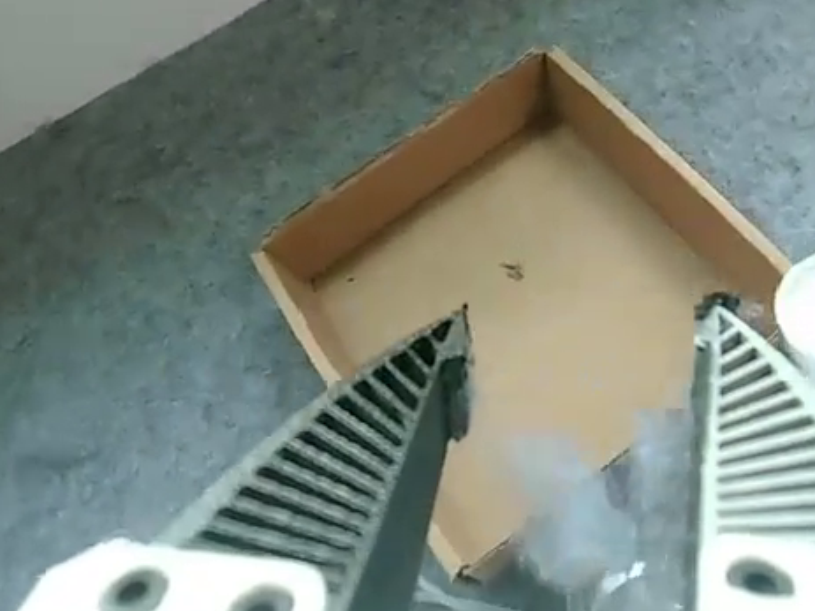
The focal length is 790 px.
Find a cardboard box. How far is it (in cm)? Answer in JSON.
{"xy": [537, 206], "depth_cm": 35.3}
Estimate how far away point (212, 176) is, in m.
0.399
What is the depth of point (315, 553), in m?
0.085
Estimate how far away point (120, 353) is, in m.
0.360
